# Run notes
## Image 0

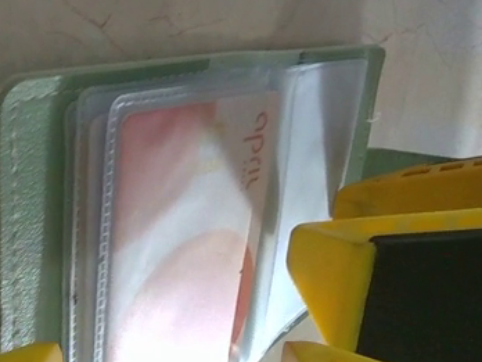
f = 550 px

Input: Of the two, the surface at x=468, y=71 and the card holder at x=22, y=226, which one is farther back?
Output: The surface at x=468, y=71
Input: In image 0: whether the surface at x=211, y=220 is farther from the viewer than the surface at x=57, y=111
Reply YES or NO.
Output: YES
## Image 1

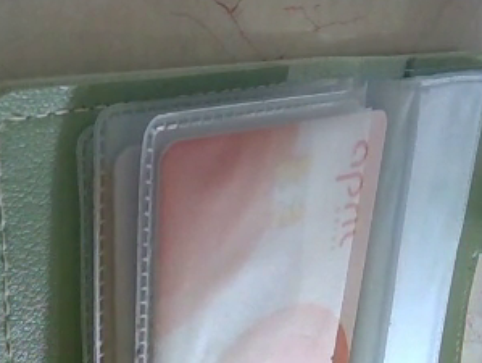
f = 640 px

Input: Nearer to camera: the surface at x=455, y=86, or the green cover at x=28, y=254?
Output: The green cover at x=28, y=254
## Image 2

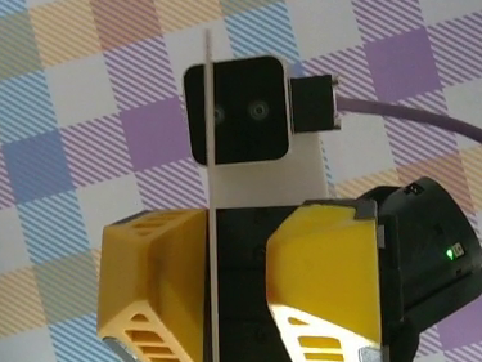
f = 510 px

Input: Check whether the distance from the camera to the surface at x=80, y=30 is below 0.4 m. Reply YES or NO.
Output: NO
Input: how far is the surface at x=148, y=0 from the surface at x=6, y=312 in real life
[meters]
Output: 0.488 m
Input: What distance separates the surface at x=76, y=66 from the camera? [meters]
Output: 0.722 m
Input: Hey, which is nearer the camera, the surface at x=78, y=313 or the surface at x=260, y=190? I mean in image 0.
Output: The surface at x=78, y=313
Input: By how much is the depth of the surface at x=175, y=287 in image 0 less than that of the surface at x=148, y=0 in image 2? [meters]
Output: 0.604 m
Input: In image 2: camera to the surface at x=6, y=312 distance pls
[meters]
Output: 0.691 m
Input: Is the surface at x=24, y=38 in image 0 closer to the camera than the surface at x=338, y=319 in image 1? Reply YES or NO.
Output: YES
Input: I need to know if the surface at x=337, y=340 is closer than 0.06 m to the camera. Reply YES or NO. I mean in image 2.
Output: NO
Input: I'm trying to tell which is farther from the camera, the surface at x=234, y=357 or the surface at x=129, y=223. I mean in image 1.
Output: The surface at x=234, y=357
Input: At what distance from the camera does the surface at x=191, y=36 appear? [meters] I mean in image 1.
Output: 0.098 m
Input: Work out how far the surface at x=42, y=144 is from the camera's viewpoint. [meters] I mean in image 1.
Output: 0.073 m
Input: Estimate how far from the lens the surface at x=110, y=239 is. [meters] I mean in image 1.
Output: 0.081 m
